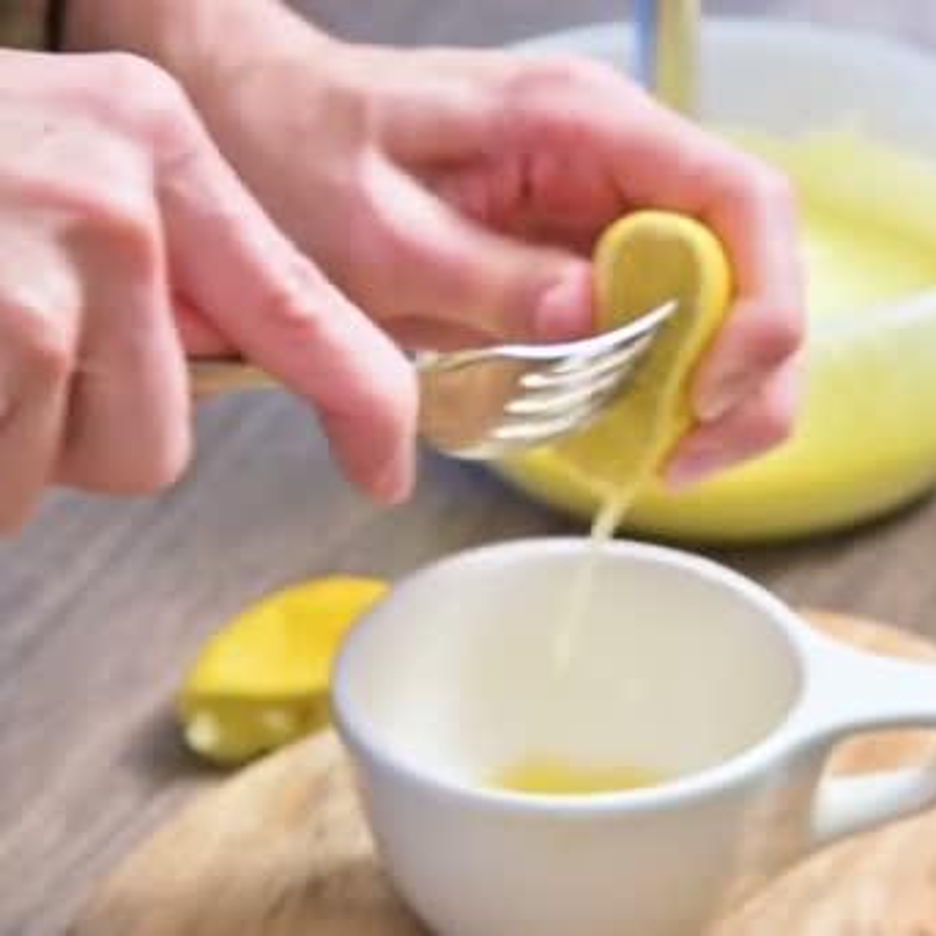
Prompt: what depth is the cup handle at (890, 712) at
In cm, please. Round it.
Response: 70

